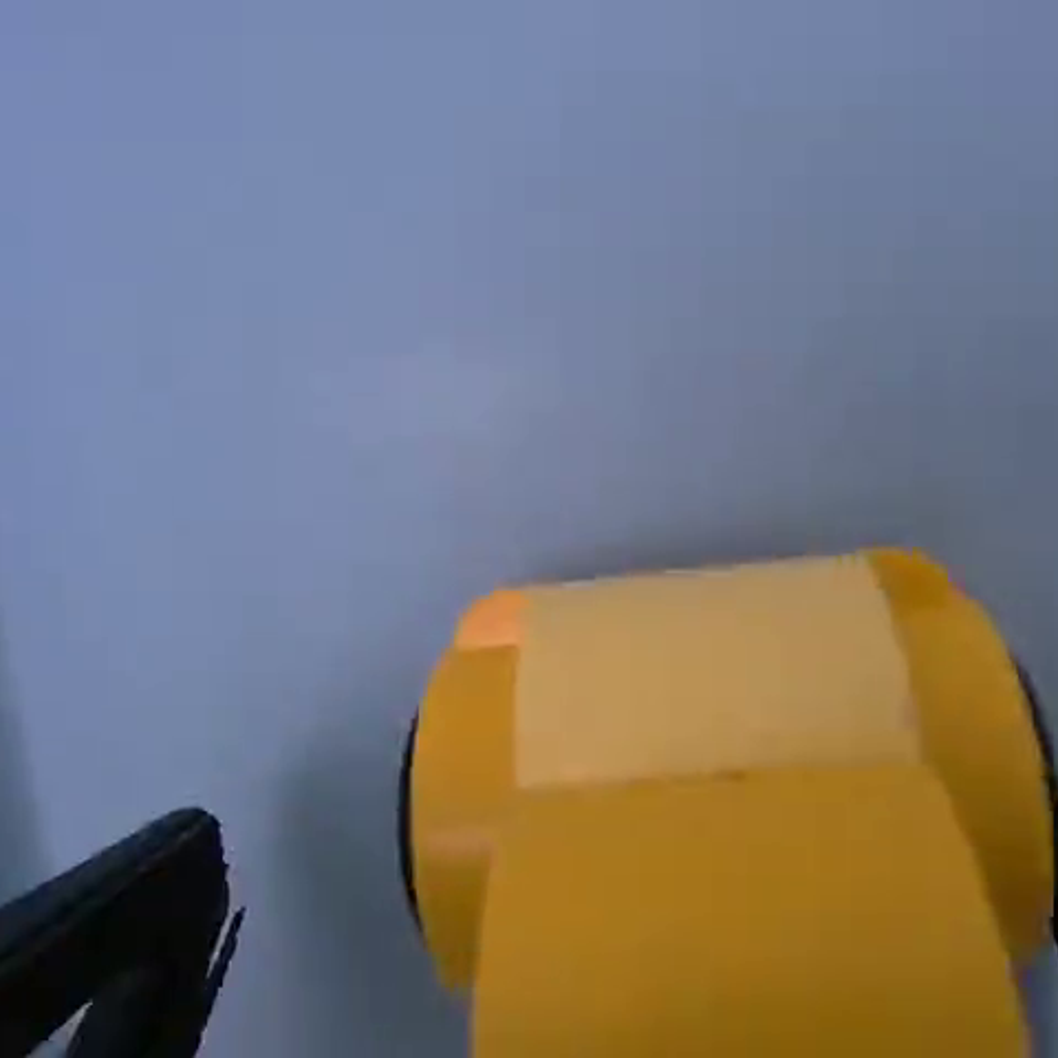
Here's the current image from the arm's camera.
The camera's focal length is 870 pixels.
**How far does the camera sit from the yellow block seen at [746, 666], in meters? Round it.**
It's 0.08 meters away.

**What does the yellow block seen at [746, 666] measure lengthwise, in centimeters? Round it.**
I'd put the yellow block seen at [746, 666] at 3 centimeters.

